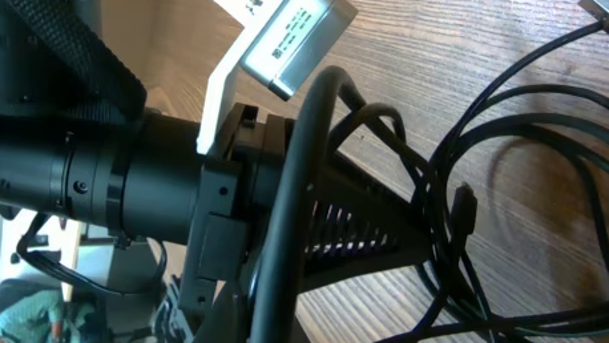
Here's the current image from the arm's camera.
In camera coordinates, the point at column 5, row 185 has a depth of 161 mm.
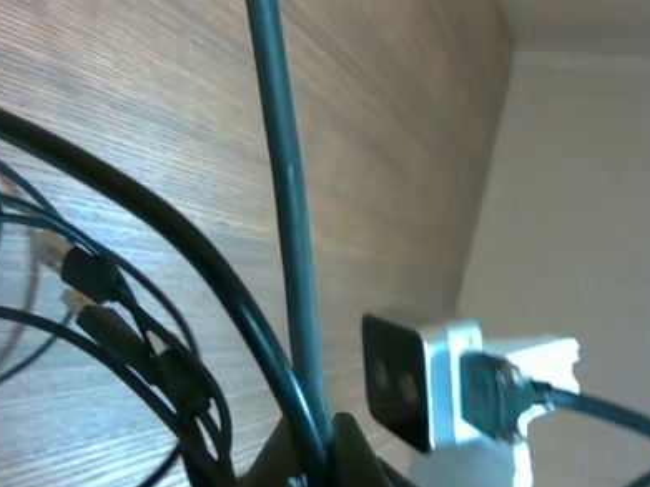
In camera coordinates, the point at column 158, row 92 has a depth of 284 mm.
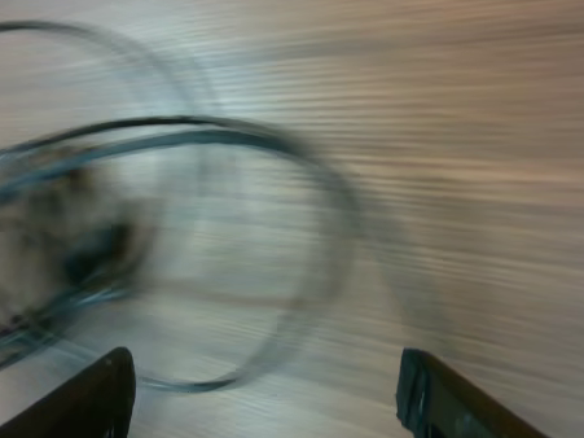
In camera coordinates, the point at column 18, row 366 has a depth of 258 mm.
